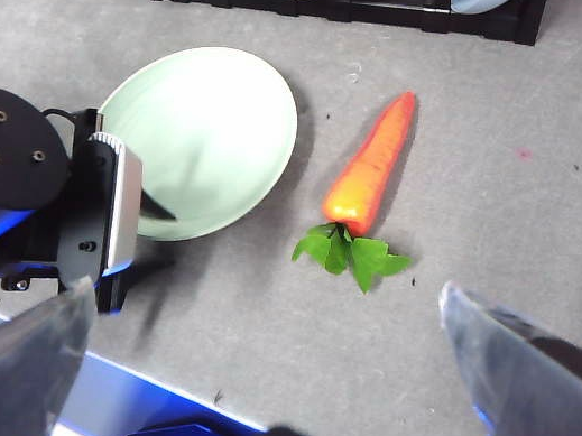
Input: teleop check: sideways distance from claw to the carrot located at (370,161)? Answer in mm.
Output: For the fingers to line up with the carrot located at (370,161), the hand should shift 75 millimetres to the right.
Input: Approach-axis distance from fingertips to the carrot located at (370,161), please. Answer in mm.
Output: To be level with the carrot located at (370,161), the gripper must still advance 251 millimetres.
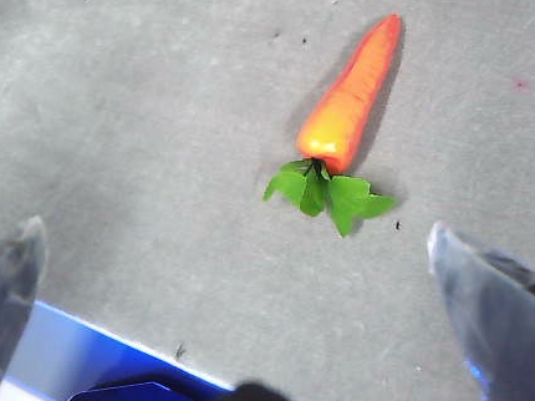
Input: teleop check: sideways distance from claw to the carrot located at (347,97)? Answer in mm.
Output: For the fingers to line up with the carrot located at (347,97), the hand should shift 72 millimetres to the right.
Input: Approach-axis distance from fingertips to the carrot located at (347,97), please. Answer in mm.
Output: To be level with the carrot located at (347,97), the gripper must still advance 247 millimetres.
